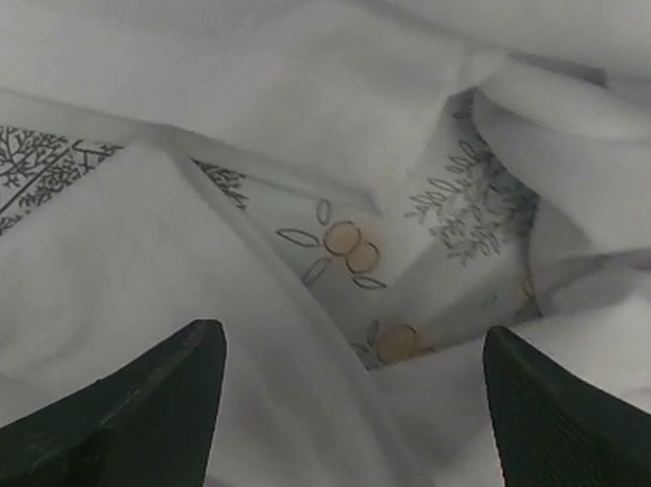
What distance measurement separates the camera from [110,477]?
0.278ft

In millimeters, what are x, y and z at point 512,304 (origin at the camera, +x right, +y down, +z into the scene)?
(53, 17, 194)

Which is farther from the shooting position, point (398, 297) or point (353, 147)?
point (398, 297)

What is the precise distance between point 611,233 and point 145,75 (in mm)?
105

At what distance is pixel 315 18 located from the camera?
0.405 feet

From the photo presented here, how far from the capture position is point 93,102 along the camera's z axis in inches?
5.98

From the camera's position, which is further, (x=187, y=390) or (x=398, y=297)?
(x=398, y=297)

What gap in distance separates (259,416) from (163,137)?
0.224 ft

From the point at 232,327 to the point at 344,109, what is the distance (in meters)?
0.060

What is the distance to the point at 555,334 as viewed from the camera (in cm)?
14.9

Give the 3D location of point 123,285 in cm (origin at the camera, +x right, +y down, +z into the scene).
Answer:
(-4.7, 1.0, 16.2)

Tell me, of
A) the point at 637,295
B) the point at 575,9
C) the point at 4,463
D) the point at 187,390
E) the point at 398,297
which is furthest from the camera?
the point at 398,297

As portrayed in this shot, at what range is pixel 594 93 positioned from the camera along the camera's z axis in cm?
12.7

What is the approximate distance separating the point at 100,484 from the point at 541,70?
0.105 m

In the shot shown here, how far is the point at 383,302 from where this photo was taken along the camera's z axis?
0.185 meters

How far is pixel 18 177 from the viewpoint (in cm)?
15.5

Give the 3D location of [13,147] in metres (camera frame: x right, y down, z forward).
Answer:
(-0.068, -0.021, 0.152)

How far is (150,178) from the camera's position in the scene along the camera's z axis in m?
0.158

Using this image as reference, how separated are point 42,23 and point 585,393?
12.7 cm

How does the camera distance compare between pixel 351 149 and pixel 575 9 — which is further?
pixel 351 149

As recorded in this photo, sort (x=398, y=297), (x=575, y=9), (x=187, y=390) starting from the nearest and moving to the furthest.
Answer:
(x=575, y=9)
(x=187, y=390)
(x=398, y=297)

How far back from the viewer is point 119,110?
0.152 m

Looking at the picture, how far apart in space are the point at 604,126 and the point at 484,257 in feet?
0.210
